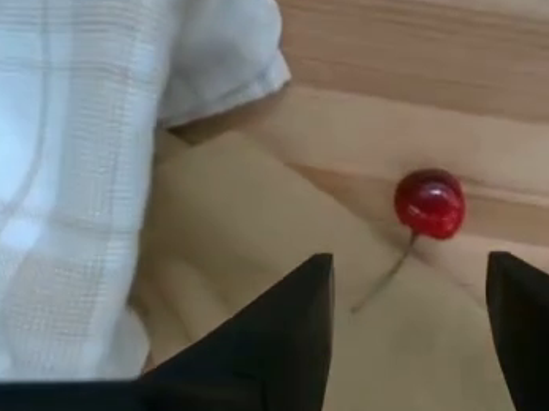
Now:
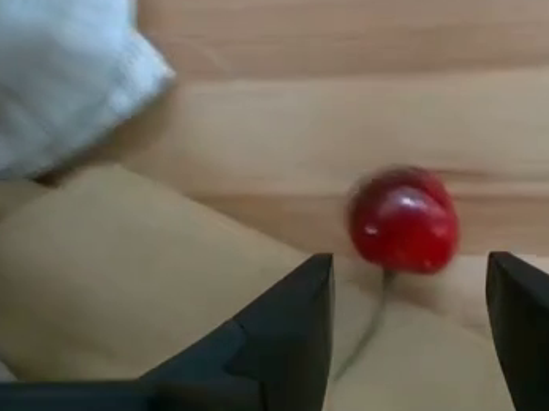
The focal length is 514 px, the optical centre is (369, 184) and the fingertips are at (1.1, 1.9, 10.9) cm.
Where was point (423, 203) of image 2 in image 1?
[447, 195]
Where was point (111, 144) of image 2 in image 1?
[233, 116]
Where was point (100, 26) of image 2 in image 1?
[263, 43]
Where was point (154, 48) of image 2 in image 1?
[284, 59]
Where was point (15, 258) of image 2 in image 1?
[179, 192]
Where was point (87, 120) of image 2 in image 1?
[226, 98]
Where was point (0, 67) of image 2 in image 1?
[193, 58]
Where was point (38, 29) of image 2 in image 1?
[231, 40]
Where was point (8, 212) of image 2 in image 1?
[170, 156]
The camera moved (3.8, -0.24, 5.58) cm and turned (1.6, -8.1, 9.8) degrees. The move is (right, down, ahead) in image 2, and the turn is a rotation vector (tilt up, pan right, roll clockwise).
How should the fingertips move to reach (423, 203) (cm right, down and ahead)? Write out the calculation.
Same point in image 1: (447, 195)
Lens distortion: small
Without the rotation = (447, 195) rotated by (-1.6, 8.1, -9.8) degrees = (525, 190)
Shift in x = 525 - 423 = 102 px
Pixels from centre = 525 - 369 = 156 px
Depth = (focal length · move right - pixels from centre · move ahead) / shift = (514 · 3.8 - 156 · 5.58) / 102 = (1953.2 - 870.48) / 102 = 1082.72 / 102 = 10.6 cm
Right of the camera = (x - centre x) · depth / focal length = (423 - 369) · 10.6 / 514 = 1.1 cm
Down from the camera = (y - centre y) · depth / focal length = (203 - 184) · 10.6 / 514 = 0.4 cm
From the fingertips = (right, down, depth) - fingertips = (1.1, 0.4, 10.6) - (1.1, 1.9, 10.9) = (0.0, -1.5, -0.3) cm
Between the fingers? maybe
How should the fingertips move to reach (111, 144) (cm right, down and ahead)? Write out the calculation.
Same point in image 1: (233, 116)
Lens distortion: small
Without the rotation = (233, 116) rotated by (-1.6, 8.1, -9.8) degrees = (300, 149)
Shift in x = 300 - 111 = 189 px
Pixels from centre = 300 - 369 = -69 px
Depth = (focal length · move right - pixels from centre · move ahead) / shift = (514 · 3.8 - (-69) · 5.58) / 189 = (1953.2 - (-385.02)) / 189 = 2338.22 / 189 = 12.4 cm
Right of the camera = (x - centre x) · depth / focal length = (111 - 369) · 12.4 / 514 = -6.2 cm
Down from the camera = (y - centre y) · depth / focal length = (144 - 184) · 12.4 / 514 = -1.0 cm
From the fingertips = (right, down, depth) - fingertips = (-6.2, -1.0, 12.4) - (1.1, 1.9, 10.9) = (-7.3, -2.9, 1.5) cm
Between the fingers? no
